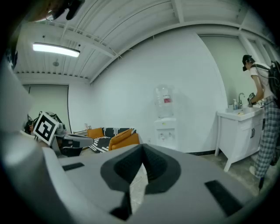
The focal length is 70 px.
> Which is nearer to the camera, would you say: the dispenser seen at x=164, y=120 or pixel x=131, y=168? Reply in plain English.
Going with pixel x=131, y=168.
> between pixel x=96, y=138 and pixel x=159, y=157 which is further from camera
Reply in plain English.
Pixel x=96, y=138, by depth.
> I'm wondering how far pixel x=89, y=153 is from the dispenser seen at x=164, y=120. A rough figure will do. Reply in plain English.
Estimated: 8ft.
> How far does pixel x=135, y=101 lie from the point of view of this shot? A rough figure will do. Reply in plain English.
Roughly 5ft.
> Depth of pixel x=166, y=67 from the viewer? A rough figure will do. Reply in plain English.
Close to 4ft.
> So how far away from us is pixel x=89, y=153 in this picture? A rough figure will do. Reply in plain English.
It's roughly 5ft from the lens.
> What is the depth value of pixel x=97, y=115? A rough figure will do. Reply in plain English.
8ft, roughly.
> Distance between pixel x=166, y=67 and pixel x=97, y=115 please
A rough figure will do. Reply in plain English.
Straight line: 9ft.
